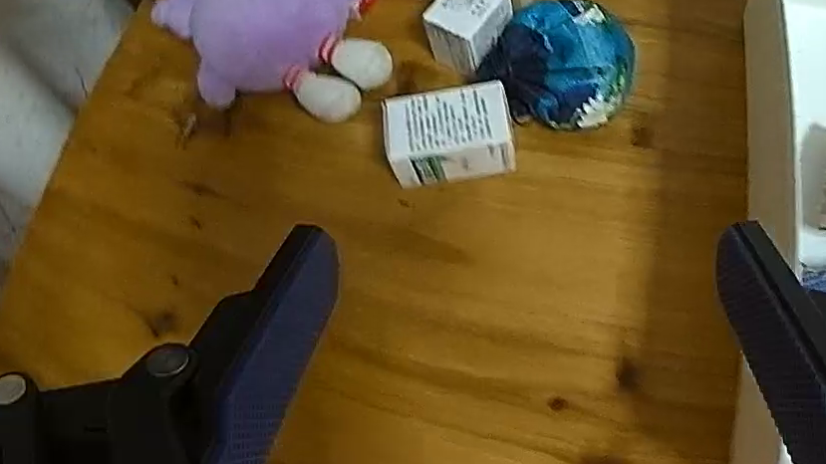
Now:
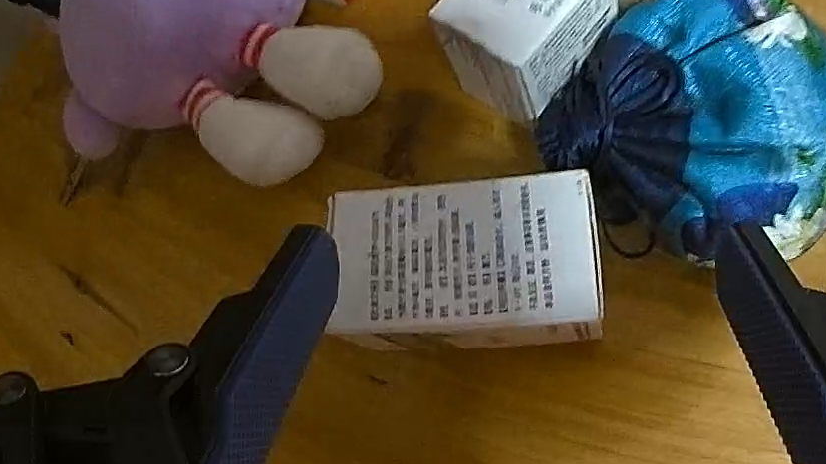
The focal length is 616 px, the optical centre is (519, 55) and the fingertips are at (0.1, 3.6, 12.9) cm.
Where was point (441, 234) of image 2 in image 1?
[439, 112]
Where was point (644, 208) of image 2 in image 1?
[528, 100]
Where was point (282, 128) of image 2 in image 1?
[344, 91]
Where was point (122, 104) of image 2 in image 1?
[242, 77]
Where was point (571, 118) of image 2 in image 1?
[492, 64]
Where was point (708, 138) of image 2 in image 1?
[555, 66]
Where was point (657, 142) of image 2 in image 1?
[532, 70]
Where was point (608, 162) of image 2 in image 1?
[509, 81]
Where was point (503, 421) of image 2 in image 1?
[468, 211]
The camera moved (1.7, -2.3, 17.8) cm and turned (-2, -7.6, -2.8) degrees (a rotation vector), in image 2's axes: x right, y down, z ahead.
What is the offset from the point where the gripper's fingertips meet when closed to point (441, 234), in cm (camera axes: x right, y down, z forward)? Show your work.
In image 1: (439, 112)
Lens distortion: small
Without the rotation = (439, 112) rotated by (2, 7.6, 2.8) degrees = (519, 88)
Disparity in y = 88 − 234 = -146 px
Pixels from centre = 88 − 55 = 33 px
Depth = (focal length × move down − pixels from centre × move ahead) ÷ disparity = (616 × (-2.3) − 33 × 17.8) ÷ (-146) = (-1416.8 − 587.4) ÷ (-146) = -2004.2 ÷ (-146) = 13.7 cm
Right of the camera ≈ -1.8 cm
Down from the camera ≈ 4.2 cm
Offset = (right, down, depth) − fingertips = (-1.8, 4.2, 13.7) − (0.1, 3.6, 12.9) = (-1.9, 0.6, 0.8) cm
Would closing now pinch that exact spot? maybe
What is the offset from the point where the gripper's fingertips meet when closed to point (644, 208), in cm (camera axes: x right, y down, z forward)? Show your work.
In image 1: (528, 100)
Lens distortion: small
Without the rotation = (528, 100) rotated by (2, 7.6, 2.8) degrees = (609, 81)
Disparity in y = 81 − 208 = -127 px
Pixels from centre = 81 − 55 = 26 px
Depth = (focal length × move down − pixels from centre × move ahead) ÷ disparity = (616 × (-2.3) − 26 × 17.8) ÷ (-127) = (-1416.8 − 462.8) ÷ (-127) = -1879.6 ÷ (-127) = 14.8 cm
Right of the camera ≈ 3.1 cm
Down from the camera ≈ 3.8 cm
Offset = (right, down, depth) − fingertips = (3.1, 3.8, 14.8) − (0.1, 3.6, 12.9) = (3.0, 0.2, 1.9) cm
Would closing now pinch that exact spot? no
